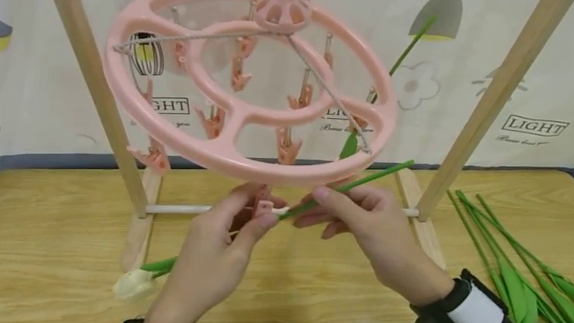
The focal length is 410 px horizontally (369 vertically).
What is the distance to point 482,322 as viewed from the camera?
1.010ft

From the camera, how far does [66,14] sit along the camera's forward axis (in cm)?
35.3

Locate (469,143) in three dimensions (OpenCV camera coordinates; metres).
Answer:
(0.221, -0.023, 0.498)

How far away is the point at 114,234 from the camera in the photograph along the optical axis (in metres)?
0.590

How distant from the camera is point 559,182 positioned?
71.1 cm

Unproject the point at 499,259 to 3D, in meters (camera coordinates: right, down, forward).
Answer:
(0.308, 0.158, 0.592)

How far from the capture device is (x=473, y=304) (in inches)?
12.38

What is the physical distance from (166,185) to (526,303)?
0.555m

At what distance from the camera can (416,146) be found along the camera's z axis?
0.693 meters

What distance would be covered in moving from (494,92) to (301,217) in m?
0.253

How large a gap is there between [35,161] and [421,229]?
2.040 feet

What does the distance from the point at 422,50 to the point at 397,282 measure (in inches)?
15.15

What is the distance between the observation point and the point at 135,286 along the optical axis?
39.7 cm

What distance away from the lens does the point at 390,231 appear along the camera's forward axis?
0.335 meters

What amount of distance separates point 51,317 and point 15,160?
29.7 cm

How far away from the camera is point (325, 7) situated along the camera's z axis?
51.9cm

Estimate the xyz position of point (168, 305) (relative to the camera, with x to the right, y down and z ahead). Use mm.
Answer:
(-92, 124, 312)
